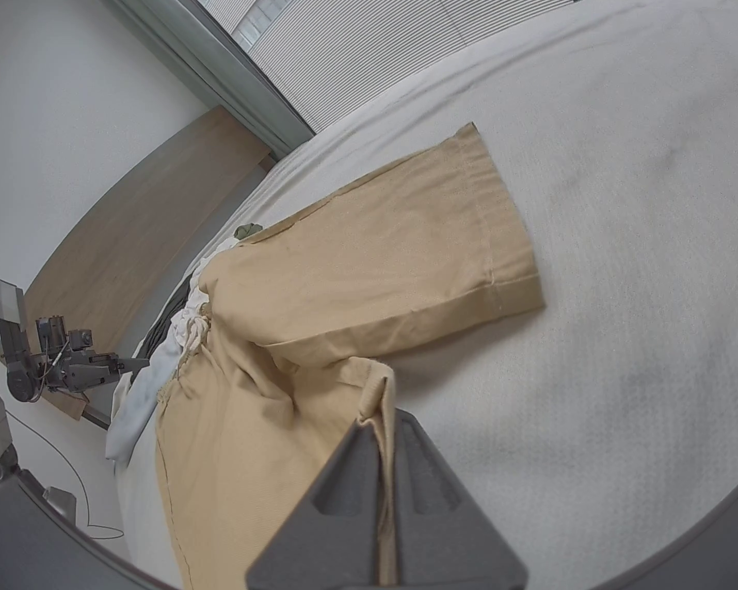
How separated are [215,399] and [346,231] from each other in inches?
8.80

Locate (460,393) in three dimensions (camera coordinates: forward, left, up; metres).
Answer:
(0.106, -0.038, -0.042)

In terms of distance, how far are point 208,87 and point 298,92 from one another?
47.0 cm

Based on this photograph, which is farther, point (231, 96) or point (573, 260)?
point (231, 96)

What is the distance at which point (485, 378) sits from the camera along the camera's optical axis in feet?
0.34

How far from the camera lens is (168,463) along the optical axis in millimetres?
239

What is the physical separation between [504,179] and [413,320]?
5.13 inches

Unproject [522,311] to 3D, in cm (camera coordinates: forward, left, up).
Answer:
(10.5, -6.5, -0.8)

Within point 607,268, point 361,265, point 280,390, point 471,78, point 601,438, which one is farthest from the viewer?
point 471,78

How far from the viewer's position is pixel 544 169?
0.467 ft

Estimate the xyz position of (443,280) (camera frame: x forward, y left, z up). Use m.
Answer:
(0.120, -0.034, 0.007)

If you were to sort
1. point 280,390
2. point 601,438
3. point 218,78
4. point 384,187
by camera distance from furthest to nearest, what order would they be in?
point 218,78
point 384,187
point 280,390
point 601,438

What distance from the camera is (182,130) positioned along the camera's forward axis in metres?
0.96

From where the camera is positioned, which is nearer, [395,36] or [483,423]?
[483,423]

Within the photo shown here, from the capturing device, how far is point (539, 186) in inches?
5.45

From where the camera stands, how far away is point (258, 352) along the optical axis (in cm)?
17.5

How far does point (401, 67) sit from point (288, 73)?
56.8 cm

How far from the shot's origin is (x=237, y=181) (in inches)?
45.22

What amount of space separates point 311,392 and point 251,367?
53 millimetres

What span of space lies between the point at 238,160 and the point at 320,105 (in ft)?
1.61

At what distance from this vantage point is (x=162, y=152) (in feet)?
2.94

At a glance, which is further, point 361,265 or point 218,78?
point 218,78

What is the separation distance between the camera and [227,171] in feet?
3.65
